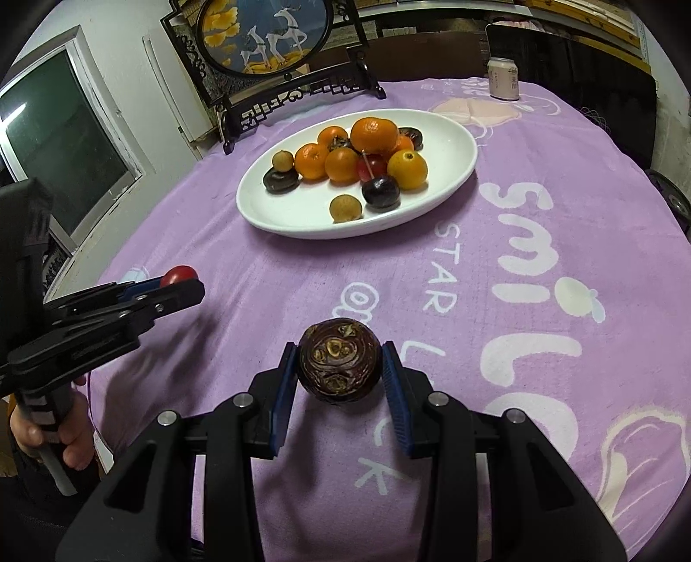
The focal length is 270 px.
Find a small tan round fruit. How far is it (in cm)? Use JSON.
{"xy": [344, 207], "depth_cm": 20.1}
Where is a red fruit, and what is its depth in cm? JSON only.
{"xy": [378, 162], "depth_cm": 22.2}
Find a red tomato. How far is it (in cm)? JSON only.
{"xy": [178, 274], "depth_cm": 16.3}
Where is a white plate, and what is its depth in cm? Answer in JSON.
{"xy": [298, 213], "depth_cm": 24.7}
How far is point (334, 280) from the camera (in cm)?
19.3
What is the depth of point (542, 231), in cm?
16.2
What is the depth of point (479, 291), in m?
0.153
